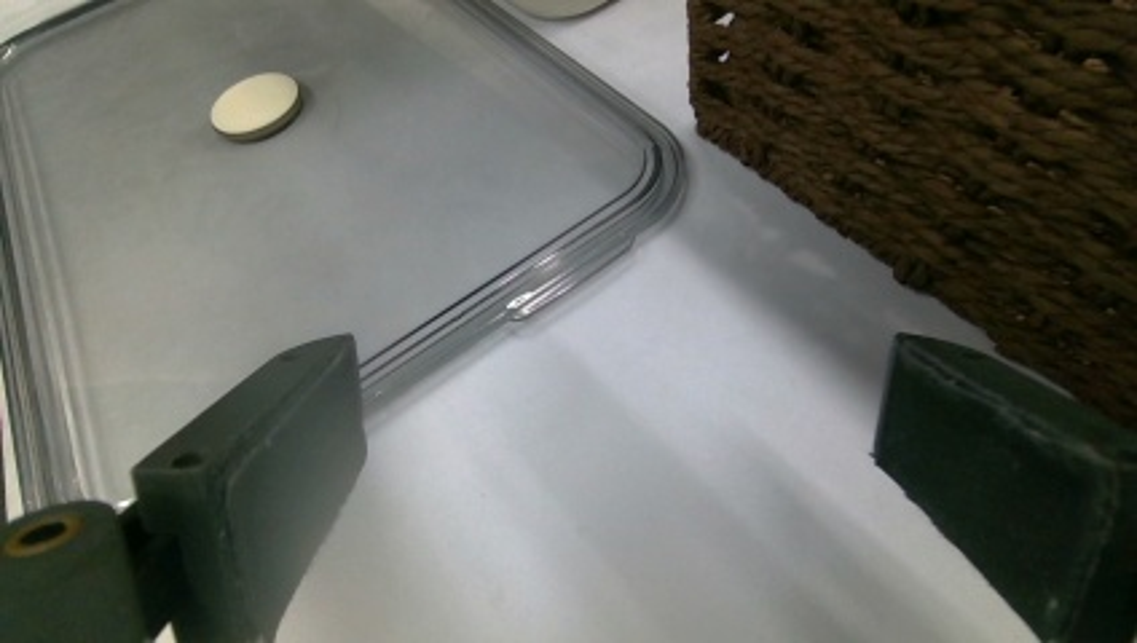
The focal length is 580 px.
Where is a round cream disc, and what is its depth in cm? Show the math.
Location: (253, 113)
Opposite edges: (215, 128), (299, 86)
Apparent span = sqrt((299 - 215)**2 + (128 - 86)**2) = 94 px
True span ~ 3.5 cm
Depth = focal length * true span / apparent span = 580 * 3.5 / 94 = 21.6 cm
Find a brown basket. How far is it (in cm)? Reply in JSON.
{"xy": [934, 113], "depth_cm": 11.8}
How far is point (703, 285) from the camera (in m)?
0.157
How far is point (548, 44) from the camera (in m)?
0.224
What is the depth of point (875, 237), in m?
0.147
